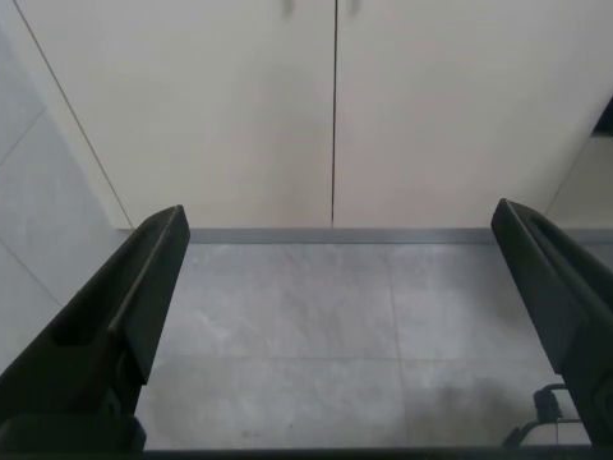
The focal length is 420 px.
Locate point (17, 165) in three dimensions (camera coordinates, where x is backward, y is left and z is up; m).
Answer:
(-0.609, 0.424, 0.094)

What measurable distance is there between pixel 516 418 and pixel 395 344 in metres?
0.256

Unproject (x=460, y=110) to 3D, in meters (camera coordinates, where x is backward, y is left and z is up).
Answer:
(-0.659, -0.246, 0.190)

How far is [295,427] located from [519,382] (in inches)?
17.45

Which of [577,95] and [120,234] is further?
[120,234]

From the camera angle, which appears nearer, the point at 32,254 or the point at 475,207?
the point at 32,254

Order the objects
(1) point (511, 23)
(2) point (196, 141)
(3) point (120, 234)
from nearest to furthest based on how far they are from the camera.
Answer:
1. (1) point (511, 23)
2. (2) point (196, 141)
3. (3) point (120, 234)

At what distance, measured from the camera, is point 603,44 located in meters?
0.569

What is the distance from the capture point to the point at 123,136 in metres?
0.712

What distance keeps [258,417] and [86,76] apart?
25.47 inches

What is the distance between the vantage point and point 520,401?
77.4 centimetres

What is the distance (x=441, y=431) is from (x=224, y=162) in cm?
63.1

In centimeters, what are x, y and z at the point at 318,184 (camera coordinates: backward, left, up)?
(-79.3, -2.4, 8.6)

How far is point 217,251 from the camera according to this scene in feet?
3.363

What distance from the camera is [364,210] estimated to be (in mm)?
845

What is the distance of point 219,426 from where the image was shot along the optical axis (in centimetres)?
76.4

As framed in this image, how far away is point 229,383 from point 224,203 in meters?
0.357

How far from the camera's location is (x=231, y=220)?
0.880 metres

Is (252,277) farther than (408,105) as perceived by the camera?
Yes

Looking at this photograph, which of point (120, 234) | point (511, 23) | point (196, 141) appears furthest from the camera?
point (120, 234)

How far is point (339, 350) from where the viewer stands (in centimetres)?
84.9

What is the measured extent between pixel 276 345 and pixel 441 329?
1.145 ft

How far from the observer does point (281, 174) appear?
2.541 ft
